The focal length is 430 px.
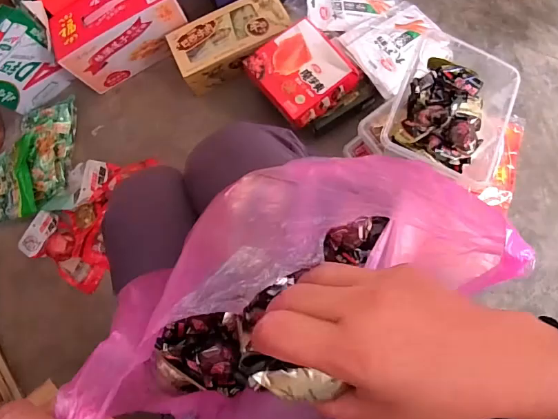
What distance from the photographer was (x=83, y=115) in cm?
97.7

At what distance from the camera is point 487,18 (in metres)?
0.935

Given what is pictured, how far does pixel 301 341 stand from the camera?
19.4 cm

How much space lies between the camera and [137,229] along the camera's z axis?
1.660ft

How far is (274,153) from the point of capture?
0.456 meters

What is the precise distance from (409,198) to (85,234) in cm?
83.5

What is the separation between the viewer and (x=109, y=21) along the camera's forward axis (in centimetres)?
77.2

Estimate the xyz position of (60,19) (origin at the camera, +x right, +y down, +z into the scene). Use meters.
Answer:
(-0.481, -0.416, 0.774)

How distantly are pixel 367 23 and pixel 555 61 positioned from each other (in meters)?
0.538

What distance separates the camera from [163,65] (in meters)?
0.957

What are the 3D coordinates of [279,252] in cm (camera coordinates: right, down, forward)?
(0.1, 2.5, 24.5)

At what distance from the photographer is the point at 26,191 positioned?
893 mm

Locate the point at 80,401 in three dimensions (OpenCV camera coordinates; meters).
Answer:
(-0.083, 0.077, 0.149)

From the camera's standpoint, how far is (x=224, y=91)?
0.959m

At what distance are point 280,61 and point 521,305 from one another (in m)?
0.763
